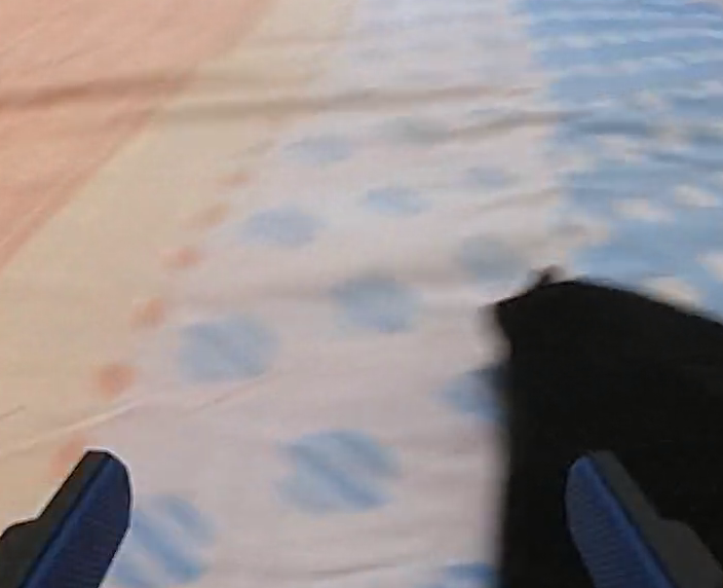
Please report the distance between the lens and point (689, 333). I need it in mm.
Approximately 229 mm.

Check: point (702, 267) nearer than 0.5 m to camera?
Yep.

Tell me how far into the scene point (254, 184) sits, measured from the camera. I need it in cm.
Approximately 29.5 cm.

